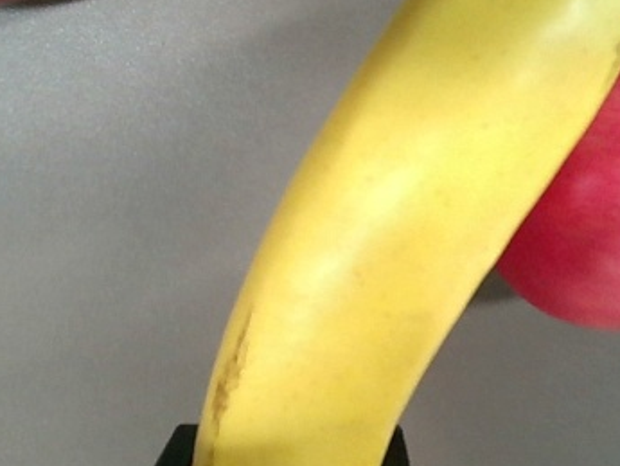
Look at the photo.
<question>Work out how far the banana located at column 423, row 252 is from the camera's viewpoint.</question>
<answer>About 10.6 centimetres</answer>
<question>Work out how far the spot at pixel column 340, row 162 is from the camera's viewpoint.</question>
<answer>About 10.8 centimetres</answer>
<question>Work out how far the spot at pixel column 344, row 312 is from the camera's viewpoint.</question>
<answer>About 11.0 centimetres</answer>
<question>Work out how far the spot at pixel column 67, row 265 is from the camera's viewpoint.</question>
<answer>About 23.2 centimetres</answer>
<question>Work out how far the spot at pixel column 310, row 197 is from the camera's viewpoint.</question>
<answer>About 11.2 centimetres</answer>
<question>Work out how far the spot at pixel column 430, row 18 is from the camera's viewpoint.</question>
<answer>About 10.4 centimetres</answer>
